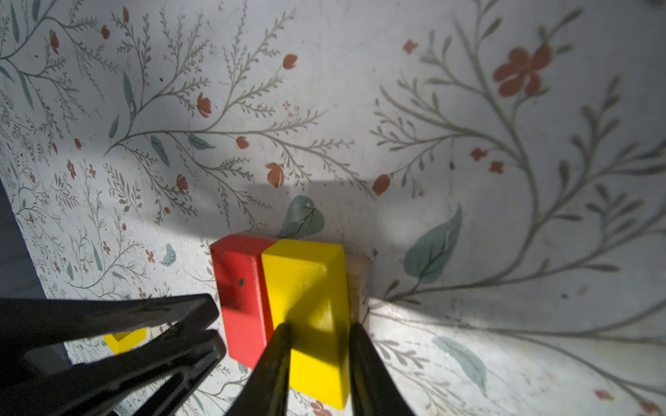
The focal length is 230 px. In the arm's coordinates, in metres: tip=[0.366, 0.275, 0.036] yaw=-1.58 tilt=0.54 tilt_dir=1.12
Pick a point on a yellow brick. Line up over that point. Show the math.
Yellow brick: at (306, 284)
Spot straight below the gripper: (318, 336)
Gap right in the picture ≈ -0.002 m
Gap up in the picture ≈ 0.024 m
Picture right, in the arm's axes = (cos(yaw), sin(yaw)) = (cos(-1.58), sin(-1.58)) = (-0.009, -1.000)
Picture up, in the arm's axes = (-sin(yaw), cos(yaw)) = (1.000, -0.009)
Move = gap right · picture right + gap up · picture up = -0.002 · (-0.009, -1.000) + 0.024 · (1.000, -0.009) = (0.024, 0.002) m
Goal = tip + move = (0.366, 0.275) + (0.024, 0.002) = (0.390, 0.277) m
Distance to move = √(0.024² + 0.002²) = 0.024 m
Lined up before the move (within 0.02 m)? 0.024 ≥ 0.02, so no
